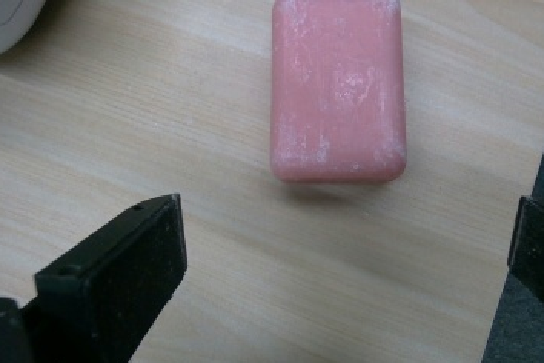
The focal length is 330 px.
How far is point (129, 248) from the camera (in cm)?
6.8
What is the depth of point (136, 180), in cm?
15.5
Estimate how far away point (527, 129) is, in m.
0.15
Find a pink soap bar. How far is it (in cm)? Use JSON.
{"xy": [338, 88], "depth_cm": 12.5}
